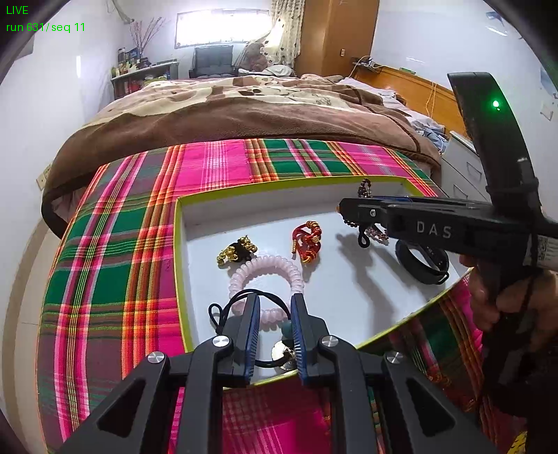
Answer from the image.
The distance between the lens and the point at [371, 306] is 154 millimetres.
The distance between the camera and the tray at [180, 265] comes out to 134 millimetres.
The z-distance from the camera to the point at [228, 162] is 275 millimetres.
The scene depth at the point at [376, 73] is 1398 millimetres.
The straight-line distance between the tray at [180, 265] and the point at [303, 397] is 118 millimetres.
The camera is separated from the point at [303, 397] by 109 millimetres.
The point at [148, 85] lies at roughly 1045 millimetres from the camera.
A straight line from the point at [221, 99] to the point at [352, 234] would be 739 millimetres long.
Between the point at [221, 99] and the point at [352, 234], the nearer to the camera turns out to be the point at [352, 234].
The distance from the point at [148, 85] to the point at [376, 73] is 1991 millimetres.
